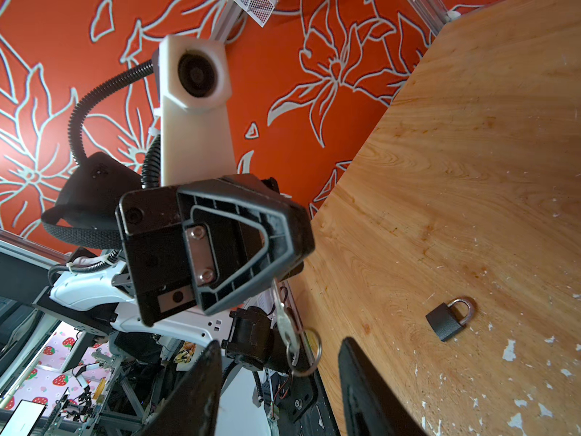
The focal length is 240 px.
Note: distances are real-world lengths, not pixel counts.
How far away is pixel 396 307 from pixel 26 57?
0.834 metres

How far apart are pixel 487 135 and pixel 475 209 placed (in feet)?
0.392

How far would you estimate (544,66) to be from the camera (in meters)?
0.350

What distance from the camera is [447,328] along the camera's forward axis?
0.961 feet

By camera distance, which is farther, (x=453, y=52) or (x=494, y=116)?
(x=453, y=52)

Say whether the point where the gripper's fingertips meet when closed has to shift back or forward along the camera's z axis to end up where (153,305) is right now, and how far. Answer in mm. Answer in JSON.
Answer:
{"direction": "forward", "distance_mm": 35}

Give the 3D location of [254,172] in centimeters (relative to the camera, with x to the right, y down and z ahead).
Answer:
(-10.1, -11.9, 67.3)

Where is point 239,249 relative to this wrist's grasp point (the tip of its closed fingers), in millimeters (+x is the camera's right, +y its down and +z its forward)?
(-23, -32, 34)

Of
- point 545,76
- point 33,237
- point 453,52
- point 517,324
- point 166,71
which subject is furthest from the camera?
point 33,237

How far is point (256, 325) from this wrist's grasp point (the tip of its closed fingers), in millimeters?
370

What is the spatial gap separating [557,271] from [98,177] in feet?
1.358

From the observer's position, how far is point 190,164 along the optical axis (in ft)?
0.463

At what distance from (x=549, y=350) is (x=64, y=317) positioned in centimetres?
56.6

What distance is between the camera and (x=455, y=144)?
412 mm

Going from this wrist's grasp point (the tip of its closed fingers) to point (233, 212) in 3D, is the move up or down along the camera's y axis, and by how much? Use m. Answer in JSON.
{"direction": "up", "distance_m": 0.050}

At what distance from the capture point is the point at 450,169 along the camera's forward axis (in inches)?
15.69

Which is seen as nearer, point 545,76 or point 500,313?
point 500,313

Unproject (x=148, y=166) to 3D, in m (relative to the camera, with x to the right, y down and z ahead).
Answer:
(-0.089, -0.030, 0.149)

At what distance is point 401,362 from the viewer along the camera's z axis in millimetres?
328

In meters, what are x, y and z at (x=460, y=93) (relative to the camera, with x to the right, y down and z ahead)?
(0.313, -0.217, 0.456)

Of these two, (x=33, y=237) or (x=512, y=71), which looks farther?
(x=33, y=237)

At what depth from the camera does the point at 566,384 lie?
0.706 feet

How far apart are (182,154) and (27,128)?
0.669 meters

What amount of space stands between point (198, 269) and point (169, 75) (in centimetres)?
9.4

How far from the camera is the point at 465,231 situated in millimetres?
337

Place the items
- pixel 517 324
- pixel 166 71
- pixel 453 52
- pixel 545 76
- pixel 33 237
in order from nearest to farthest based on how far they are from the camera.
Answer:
pixel 166 71 < pixel 517 324 < pixel 545 76 < pixel 453 52 < pixel 33 237

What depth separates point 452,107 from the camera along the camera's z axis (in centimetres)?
45.5
